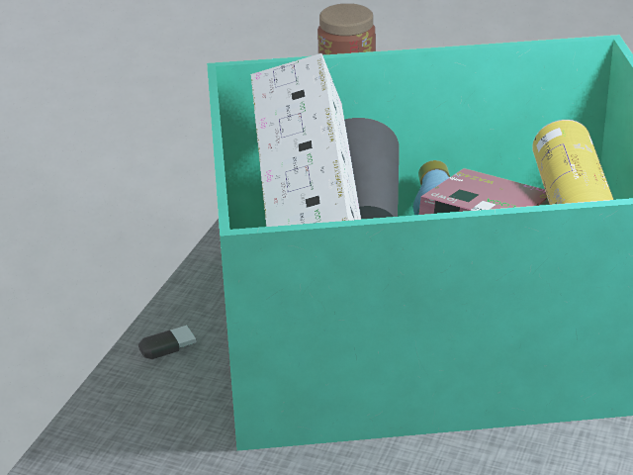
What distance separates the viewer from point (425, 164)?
1.324 metres

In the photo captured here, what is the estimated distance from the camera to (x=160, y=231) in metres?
2.866

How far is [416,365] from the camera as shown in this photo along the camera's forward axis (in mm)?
1118

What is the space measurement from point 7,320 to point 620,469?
5.658 ft

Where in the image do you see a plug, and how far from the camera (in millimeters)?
(166, 342), 1257 millimeters

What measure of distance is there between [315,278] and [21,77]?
101.95 inches

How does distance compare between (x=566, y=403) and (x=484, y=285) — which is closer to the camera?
(x=484, y=285)

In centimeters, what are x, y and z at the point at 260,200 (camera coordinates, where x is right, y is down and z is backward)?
(-5.6, -3.7, -135.7)

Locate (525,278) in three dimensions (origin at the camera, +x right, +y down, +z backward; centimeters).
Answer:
(16.8, 3.3, -107.9)

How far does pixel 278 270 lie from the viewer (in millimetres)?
1051

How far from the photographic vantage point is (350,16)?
1571mm

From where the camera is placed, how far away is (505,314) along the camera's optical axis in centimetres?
109.7

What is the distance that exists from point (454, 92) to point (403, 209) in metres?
0.139

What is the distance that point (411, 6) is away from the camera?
3801 millimetres

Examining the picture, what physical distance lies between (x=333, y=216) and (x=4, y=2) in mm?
3043

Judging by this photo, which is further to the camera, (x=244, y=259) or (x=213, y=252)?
(x=213, y=252)

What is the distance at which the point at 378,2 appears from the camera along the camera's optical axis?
12.565ft

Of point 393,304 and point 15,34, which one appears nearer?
point 393,304
